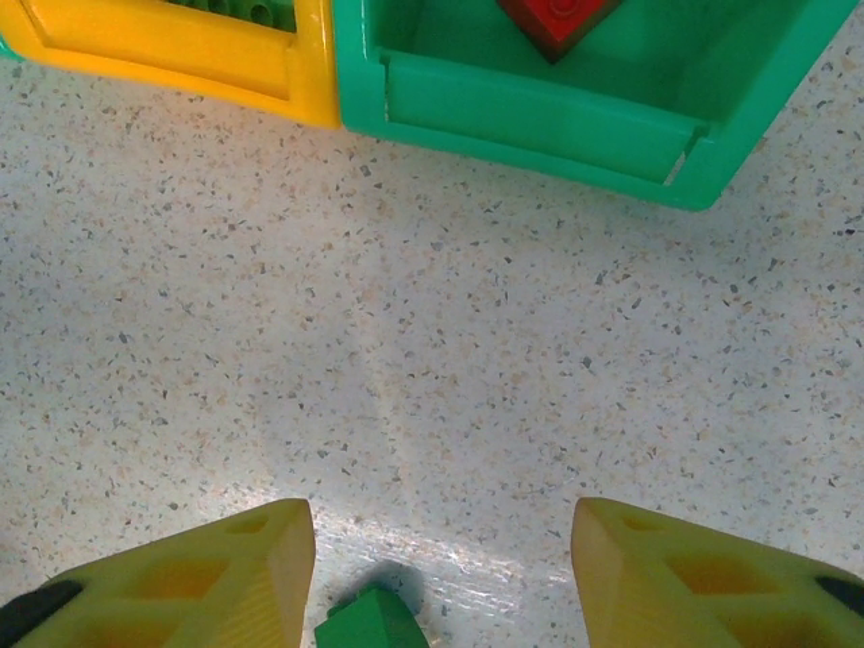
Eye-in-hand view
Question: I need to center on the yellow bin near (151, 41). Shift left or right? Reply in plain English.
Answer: Horizontally, the yellow bin near (151, 41) is offset from the gripper to the left.

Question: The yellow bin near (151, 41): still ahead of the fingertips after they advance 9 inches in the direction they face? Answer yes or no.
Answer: No

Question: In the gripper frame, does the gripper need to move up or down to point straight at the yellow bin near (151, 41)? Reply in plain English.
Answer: To aim directly at the yellow bin near (151, 41), the end effector must shift, in its own frame, up.

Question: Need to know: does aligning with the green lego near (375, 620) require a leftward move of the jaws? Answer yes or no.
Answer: Yes

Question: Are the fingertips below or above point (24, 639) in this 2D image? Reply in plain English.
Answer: The fingertips appear above point (24, 639) in the 2D image.

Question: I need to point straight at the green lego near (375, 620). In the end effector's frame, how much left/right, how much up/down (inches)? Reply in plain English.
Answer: To center the green lego near (375, 620) on the tool axis, the gripper moves 0.9 inches left and 4.4 inches down.

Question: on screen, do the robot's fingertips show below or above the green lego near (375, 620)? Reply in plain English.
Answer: In the picture, the robot's fingertips are above the green lego near (375, 620).

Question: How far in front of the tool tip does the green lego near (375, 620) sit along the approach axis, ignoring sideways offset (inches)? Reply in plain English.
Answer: To be level with the green lego near (375, 620), the gripper must still advance 2.4 inches.

